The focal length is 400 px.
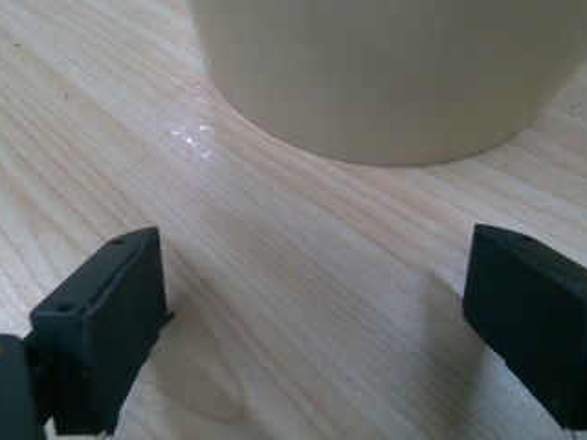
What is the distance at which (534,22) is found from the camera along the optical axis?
3.29 inches

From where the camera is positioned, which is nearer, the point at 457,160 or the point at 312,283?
the point at 312,283

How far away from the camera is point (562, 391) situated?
68mm

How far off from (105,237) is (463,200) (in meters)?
0.104

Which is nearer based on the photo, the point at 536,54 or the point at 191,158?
the point at 536,54

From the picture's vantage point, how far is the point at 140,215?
11.4 centimetres

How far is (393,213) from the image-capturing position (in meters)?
0.117

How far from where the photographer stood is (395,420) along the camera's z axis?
0.090 meters

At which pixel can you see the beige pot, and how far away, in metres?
(406, 76), 0.094 metres

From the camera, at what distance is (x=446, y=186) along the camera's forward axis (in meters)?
0.122

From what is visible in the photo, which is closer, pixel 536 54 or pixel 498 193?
pixel 536 54

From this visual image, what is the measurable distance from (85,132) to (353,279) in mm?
98

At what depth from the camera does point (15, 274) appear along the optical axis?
104 millimetres

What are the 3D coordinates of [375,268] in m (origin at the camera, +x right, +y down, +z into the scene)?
(0.022, 0.013, 0.108)

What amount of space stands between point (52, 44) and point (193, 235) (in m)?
0.104

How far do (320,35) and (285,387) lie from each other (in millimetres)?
81

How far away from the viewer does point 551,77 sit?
0.347 feet

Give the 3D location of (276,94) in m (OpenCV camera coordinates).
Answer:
(-0.005, -0.036, 0.113)
